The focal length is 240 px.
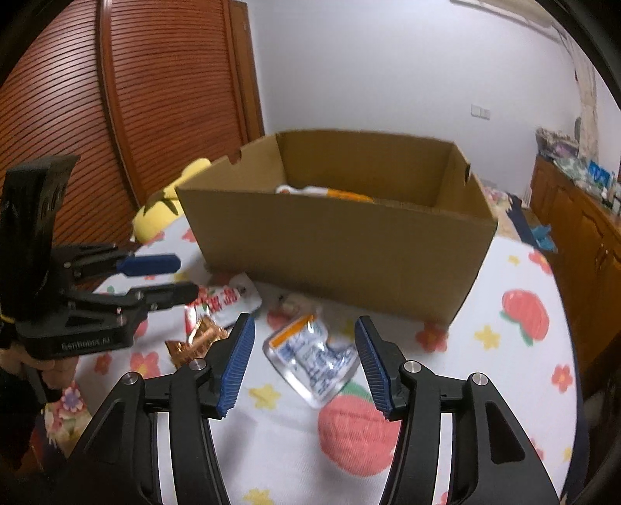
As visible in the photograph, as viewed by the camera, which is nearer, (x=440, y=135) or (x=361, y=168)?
(x=361, y=168)

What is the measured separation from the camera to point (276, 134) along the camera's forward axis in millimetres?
384

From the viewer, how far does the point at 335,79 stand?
5.116 ft

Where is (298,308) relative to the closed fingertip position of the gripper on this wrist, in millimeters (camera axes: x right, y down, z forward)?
(-7, 13, 99)

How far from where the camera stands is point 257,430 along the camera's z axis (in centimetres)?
15.0

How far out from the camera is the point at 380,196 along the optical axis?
1.242ft

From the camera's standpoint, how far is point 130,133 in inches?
23.72

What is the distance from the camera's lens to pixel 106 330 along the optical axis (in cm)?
9.2

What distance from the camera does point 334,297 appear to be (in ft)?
0.778

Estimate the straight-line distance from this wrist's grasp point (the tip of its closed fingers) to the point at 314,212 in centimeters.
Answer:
8.3

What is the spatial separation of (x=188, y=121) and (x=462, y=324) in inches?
44.11

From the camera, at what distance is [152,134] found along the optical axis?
27.16 inches

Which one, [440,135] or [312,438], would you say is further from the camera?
[440,135]

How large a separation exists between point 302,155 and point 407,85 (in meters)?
1.705

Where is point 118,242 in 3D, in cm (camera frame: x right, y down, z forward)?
(-70.6, -5.4, 70.3)

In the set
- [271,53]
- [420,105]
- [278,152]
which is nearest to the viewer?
[278,152]

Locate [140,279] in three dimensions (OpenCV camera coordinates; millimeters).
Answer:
(-256, 34, 308)

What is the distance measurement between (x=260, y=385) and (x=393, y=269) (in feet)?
0.484

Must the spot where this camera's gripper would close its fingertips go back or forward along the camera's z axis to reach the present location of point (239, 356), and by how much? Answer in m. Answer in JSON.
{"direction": "back", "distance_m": 0.043}

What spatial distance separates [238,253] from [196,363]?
7.52 inches

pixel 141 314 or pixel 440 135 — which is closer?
pixel 141 314

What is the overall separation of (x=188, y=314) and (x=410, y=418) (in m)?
0.235

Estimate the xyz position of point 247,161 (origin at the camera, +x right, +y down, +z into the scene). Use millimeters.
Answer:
(-86, -144, 332)

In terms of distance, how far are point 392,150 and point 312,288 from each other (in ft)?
0.810

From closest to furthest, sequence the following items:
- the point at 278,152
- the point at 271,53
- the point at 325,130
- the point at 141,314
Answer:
the point at 141,314, the point at 325,130, the point at 278,152, the point at 271,53

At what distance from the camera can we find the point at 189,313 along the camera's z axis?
0.229 m

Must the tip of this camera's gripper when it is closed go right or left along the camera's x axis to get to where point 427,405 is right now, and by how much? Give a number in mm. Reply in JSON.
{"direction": "right", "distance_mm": 36}
